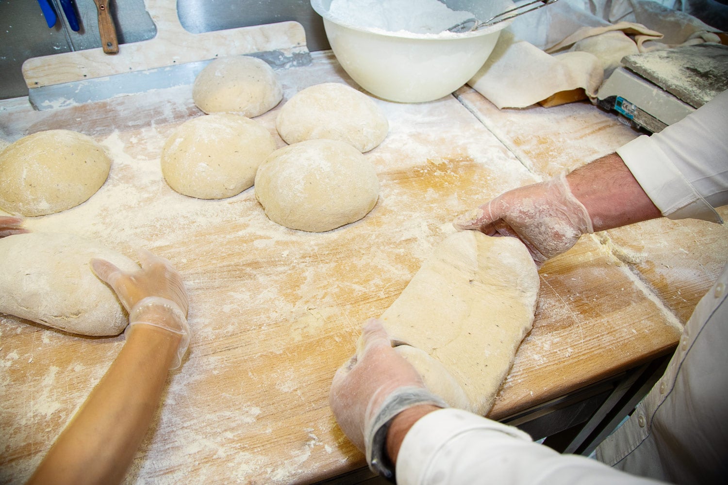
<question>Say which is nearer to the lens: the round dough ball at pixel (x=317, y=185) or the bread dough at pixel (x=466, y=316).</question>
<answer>the bread dough</answer>
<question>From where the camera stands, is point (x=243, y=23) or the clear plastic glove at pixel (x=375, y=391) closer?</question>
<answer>the clear plastic glove at pixel (x=375, y=391)</answer>
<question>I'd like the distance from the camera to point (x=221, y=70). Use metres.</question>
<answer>0.969 m</answer>
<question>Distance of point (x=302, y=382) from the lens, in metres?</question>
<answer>0.602 m</answer>
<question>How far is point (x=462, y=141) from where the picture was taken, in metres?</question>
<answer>0.966 m</answer>
